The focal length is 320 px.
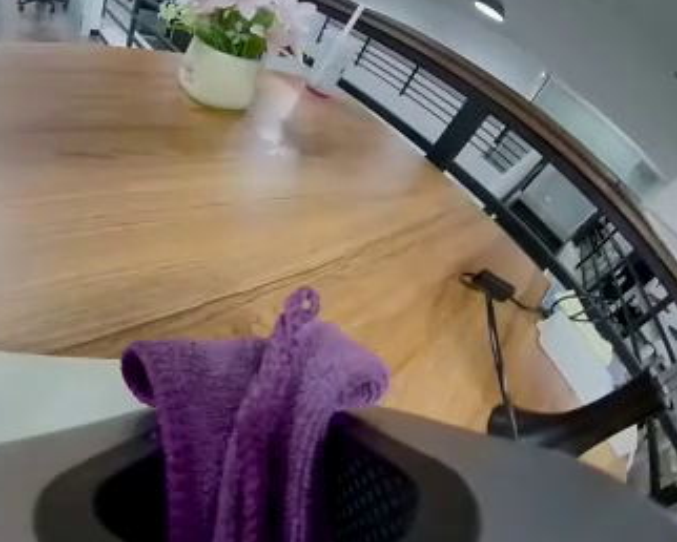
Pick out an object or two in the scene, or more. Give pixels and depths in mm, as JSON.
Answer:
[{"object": "cloth", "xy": [247, 454], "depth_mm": 84}]

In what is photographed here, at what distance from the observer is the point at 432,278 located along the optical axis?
0.374 m

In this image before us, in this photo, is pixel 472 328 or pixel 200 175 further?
pixel 472 328

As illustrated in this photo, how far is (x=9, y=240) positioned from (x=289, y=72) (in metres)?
0.743

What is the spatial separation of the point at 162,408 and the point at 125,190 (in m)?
0.219

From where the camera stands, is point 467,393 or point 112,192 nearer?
point 112,192

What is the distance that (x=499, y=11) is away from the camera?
376.5cm

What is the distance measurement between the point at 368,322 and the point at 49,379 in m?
0.229

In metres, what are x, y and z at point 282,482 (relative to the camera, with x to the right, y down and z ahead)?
(-0.014, 0.065, 0.087)

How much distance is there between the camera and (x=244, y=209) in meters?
0.282

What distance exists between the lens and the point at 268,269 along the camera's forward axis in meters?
0.249

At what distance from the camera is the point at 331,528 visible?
0.306ft

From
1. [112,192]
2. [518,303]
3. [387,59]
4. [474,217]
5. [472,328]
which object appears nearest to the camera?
[112,192]

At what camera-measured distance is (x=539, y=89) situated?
13.470 ft

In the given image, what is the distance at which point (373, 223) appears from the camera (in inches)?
15.23

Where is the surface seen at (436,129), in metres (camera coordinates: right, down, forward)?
(1.645, -2.240, 4.902)

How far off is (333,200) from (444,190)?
34.3cm

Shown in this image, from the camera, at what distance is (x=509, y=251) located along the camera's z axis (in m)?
0.596
